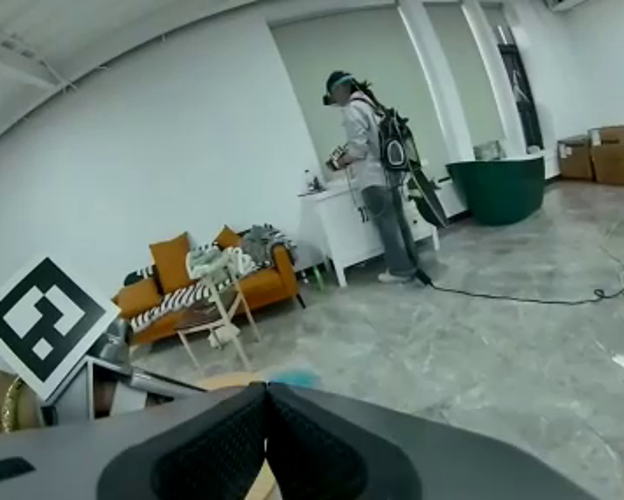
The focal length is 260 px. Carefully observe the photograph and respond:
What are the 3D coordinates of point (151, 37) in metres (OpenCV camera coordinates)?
(-1.404, -2.011, 1.778)

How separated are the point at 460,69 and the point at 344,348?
11.084ft

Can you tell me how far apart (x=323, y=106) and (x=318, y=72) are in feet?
1.16

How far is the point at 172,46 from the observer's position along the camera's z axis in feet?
6.34

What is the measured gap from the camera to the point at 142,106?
1.99 m

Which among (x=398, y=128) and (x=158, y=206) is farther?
(x=158, y=206)

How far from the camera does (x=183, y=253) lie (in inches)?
86.31

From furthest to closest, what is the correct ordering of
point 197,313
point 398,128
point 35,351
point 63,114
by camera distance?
point 63,114 → point 398,128 → point 197,313 → point 35,351

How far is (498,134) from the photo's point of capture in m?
2.98

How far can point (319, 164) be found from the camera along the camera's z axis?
2.49 meters

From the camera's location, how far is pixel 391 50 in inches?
97.98

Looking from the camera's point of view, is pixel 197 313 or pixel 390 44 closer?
pixel 197 313

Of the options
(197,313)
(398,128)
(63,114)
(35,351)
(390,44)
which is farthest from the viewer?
(390,44)

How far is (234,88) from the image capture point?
7.065 ft

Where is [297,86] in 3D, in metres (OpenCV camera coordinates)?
(-0.103, -1.575, 2.325)

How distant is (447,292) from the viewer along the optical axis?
1.68 m

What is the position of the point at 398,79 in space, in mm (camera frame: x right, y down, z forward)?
(980, -1815, 2565)

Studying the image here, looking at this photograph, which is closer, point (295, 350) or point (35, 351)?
point (35, 351)

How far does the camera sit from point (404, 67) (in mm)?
2557

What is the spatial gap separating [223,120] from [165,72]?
29.92 inches

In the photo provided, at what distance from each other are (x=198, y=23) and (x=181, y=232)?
81.97 inches

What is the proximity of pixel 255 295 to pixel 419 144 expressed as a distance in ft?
7.67

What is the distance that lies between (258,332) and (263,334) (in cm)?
9.2
